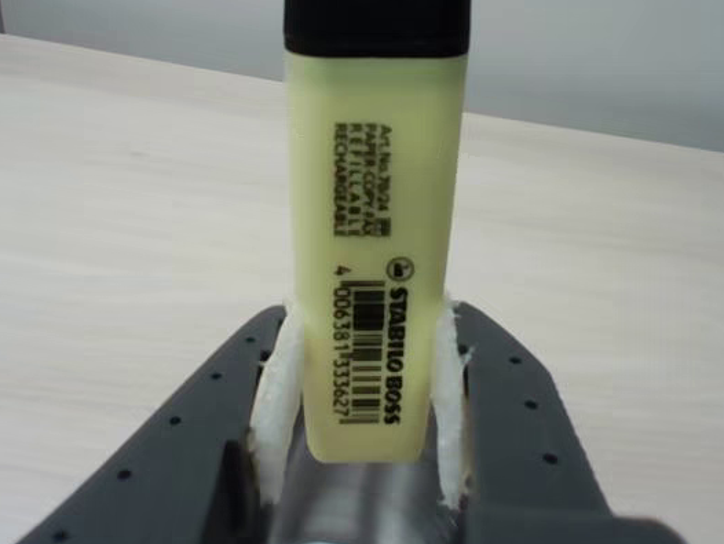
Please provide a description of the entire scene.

Two dark gripper jaws with white padding hold a pale yellow highlighter upright, with its black cap at the top. The highlighter bears dark printed text and a barcode. Behind it are a light-coloured surface with a faint wood-like grain and a plain grey background.

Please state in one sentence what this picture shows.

The picture shows a pale yellow Stabilo Boss highlighter with a black cap held between the dark jaws of a gripper.

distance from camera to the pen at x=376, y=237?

Roughly 10.1 cm from the viewpoint.

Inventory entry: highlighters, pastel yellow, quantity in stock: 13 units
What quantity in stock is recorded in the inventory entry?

13 units

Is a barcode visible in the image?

Yes, a barcode is visible.

